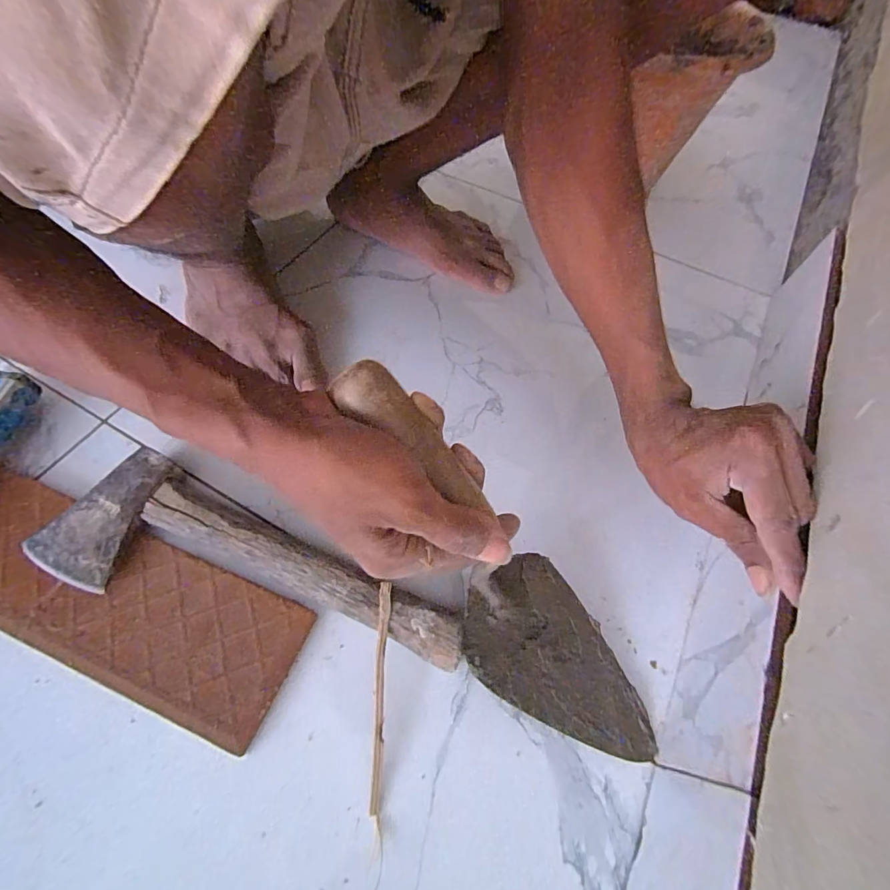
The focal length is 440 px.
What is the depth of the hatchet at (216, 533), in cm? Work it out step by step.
Edge pixels: (91, 489), (455, 669)
Real span ≈ 28.9 cm
Span in pixels = √((455 - 91)² + (669 - 489)²) = 406 px
Depth = focal length × real span / span in pixels = 440 × 28.9 / 406 = 31.3 cm
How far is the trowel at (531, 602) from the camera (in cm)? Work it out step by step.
Edge pixels: (359, 360), (627, 760)
Real span ≈ 27.8 cm
Span in pixels = √((627 - 359)² + (760 - 360)²) = 481 px
Depth = focal length × real span / span in pixels = 440 × 27.8 / 481 = 25.4 cm
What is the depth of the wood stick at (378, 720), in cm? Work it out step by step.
Edge pixels: (386, 581), (374, 822)
Real span ≈ 15.2 cm
Span in pixels = √((386 - 374)² + (822 - 581)²) = 241 px
Depth = focal length × real span / span in pixels = 440 × 15.2 / 241 = 27.8 cm
